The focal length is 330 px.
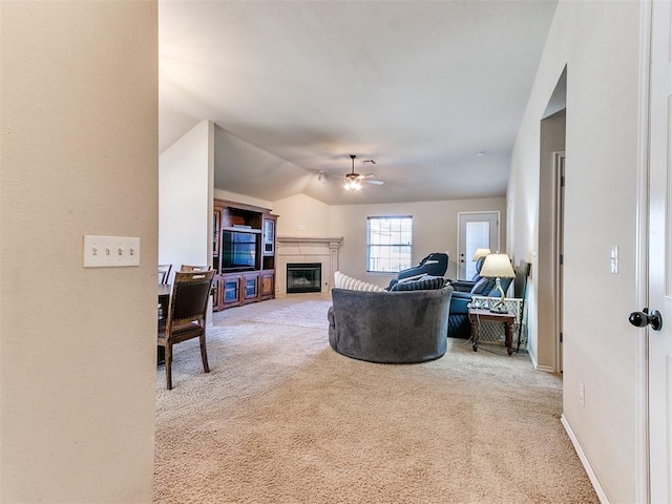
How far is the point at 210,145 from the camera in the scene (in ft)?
15.6

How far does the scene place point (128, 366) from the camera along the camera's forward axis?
1300 mm

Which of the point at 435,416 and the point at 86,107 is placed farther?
the point at 435,416

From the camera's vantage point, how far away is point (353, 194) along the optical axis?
8.48 metres

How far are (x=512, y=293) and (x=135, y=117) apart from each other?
4.60 m

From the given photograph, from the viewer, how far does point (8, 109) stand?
0.96 metres

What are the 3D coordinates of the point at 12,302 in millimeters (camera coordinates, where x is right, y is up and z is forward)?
(-934, -147, 965)

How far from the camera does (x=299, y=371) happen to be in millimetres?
3084

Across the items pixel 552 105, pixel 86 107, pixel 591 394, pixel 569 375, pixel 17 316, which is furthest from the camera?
pixel 552 105

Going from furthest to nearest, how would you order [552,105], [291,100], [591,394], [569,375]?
[291,100], [552,105], [569,375], [591,394]

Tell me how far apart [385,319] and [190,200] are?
336 cm

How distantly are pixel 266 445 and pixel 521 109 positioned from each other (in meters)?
4.35

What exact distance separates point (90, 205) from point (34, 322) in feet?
1.36

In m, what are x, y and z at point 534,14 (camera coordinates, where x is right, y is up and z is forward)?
(1.45, 1.73, 2.43)

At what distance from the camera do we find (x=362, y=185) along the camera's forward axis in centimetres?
764

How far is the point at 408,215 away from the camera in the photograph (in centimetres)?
869

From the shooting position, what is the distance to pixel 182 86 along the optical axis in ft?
12.2

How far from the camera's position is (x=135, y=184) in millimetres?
1322

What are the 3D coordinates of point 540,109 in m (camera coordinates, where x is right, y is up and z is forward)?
(1.84, 1.28, 3.02)

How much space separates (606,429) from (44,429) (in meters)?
2.16

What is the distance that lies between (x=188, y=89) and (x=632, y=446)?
4545 millimetres

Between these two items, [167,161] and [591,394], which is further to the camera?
[167,161]

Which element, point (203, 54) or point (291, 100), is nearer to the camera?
point (203, 54)
